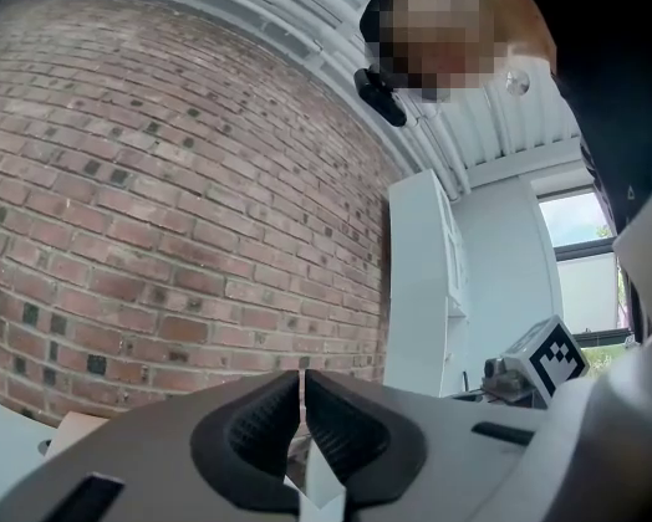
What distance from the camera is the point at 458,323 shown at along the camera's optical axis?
1.199m

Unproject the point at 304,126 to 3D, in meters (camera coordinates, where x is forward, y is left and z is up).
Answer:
(0.794, 0.087, 0.638)

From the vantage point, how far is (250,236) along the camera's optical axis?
0.511m

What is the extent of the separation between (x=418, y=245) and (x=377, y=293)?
0.311m

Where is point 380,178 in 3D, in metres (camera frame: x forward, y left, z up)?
(1.243, -0.373, 0.565)

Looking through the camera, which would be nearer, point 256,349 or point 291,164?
point 256,349

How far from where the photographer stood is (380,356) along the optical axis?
0.885 m

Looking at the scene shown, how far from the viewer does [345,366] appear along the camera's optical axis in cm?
69.4

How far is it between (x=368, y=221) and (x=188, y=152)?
850 mm

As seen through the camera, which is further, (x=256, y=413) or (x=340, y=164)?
(x=340, y=164)

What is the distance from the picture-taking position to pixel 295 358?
1.764 ft

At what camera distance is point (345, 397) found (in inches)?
2.65

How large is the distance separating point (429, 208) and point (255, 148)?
0.831m

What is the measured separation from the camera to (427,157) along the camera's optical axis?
5.205 feet

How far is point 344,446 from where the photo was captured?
60mm

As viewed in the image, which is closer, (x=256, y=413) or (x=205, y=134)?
(x=256, y=413)

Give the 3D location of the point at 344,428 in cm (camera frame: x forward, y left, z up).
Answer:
(6.3, -1.0, -7.0)

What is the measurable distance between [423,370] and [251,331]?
0.685 meters

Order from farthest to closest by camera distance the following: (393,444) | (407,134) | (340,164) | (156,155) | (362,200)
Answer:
(407,134)
(362,200)
(340,164)
(156,155)
(393,444)

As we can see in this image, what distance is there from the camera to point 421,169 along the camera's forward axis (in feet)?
5.746

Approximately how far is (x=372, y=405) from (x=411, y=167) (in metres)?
2.187

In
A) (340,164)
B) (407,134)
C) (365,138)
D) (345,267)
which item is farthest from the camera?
(407,134)

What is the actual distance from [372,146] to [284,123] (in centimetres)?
84.2
